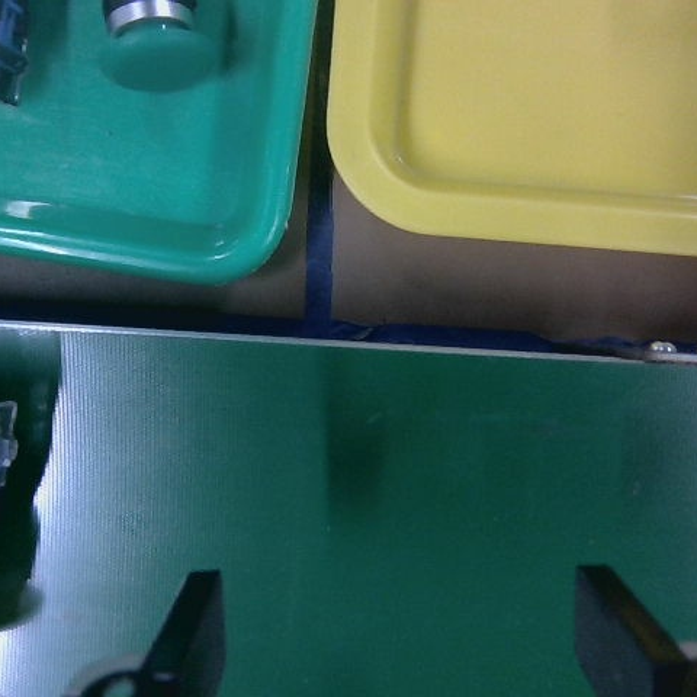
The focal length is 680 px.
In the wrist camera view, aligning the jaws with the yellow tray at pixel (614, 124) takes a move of 9 cm right and 13 cm up.
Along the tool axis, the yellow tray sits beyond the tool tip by 10 cm.
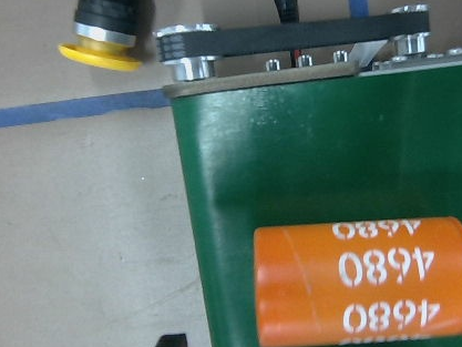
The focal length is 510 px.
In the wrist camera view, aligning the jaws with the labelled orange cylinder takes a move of 2 cm right and 1 cm up.
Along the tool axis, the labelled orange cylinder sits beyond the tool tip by 2 cm.
